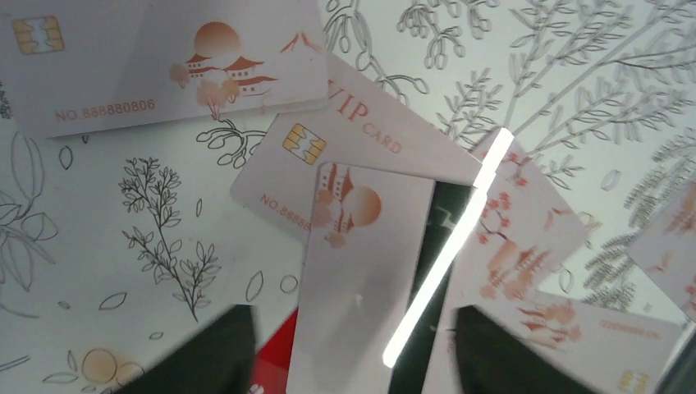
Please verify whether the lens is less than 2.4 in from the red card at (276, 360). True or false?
False.
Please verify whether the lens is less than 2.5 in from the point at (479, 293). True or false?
False.
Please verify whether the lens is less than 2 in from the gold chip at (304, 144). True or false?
False.
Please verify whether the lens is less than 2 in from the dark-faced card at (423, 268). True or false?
False.
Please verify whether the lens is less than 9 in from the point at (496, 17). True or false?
True.
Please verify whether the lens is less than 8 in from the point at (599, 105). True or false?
True.
